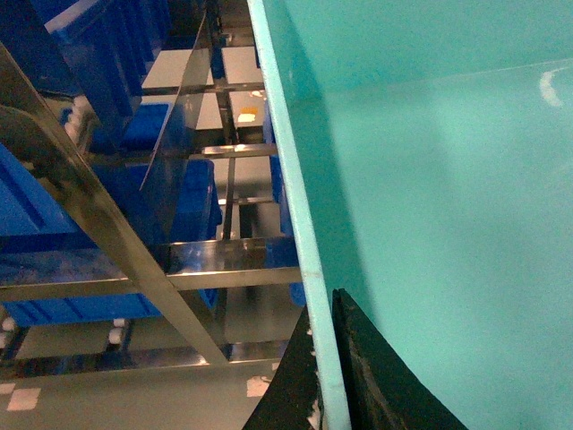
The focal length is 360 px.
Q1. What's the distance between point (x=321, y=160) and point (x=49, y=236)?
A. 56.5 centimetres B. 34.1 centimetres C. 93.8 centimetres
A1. B

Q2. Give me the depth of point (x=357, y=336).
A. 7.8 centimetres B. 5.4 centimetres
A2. A

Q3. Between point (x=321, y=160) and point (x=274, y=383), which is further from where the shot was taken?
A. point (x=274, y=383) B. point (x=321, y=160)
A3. B

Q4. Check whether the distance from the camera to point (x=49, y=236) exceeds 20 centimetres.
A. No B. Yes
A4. B

